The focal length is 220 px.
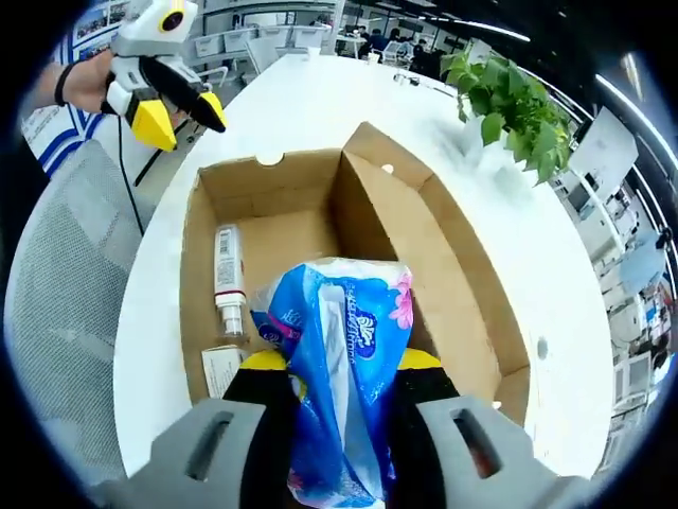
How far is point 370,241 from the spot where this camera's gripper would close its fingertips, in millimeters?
86

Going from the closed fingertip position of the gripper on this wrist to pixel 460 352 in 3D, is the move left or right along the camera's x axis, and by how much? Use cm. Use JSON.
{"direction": "right", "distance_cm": 7.9}

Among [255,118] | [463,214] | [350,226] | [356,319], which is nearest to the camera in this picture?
[356,319]

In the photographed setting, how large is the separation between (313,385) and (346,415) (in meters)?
0.016

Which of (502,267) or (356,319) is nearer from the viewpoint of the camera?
(356,319)

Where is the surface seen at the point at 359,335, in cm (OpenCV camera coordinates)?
(0.7, 3.0, 7.6)

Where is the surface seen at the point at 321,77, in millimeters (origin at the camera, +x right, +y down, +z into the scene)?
(-67, -618, 623)

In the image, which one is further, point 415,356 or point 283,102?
point 283,102

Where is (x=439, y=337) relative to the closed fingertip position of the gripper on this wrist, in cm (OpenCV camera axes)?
(5.4, 0.2, 0.1)

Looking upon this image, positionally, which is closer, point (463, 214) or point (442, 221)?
point (463, 214)

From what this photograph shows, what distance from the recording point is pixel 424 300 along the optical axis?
0.141 metres

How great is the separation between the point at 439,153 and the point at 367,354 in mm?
477

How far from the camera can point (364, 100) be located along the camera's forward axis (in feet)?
1.739

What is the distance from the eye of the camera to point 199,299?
0.152 meters

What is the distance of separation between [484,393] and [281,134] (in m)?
0.471

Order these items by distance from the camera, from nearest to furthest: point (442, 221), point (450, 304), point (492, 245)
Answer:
point (450, 304)
point (442, 221)
point (492, 245)

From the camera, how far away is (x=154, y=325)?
6.40 inches

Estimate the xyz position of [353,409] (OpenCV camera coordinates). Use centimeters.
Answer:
(0.4, 5.4, 6.2)

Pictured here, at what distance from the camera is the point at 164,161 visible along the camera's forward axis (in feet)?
4.536

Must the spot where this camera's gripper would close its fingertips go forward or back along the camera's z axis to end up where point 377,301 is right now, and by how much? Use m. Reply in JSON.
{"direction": "back", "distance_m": 0.043}

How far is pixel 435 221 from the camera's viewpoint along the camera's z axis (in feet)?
0.894

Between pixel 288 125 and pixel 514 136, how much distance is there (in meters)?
0.447

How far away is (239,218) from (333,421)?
23.7 cm

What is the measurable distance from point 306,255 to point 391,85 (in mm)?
858

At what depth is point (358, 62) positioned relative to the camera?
975mm

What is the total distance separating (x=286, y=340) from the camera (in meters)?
0.084

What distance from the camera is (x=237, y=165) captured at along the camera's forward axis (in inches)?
7.50
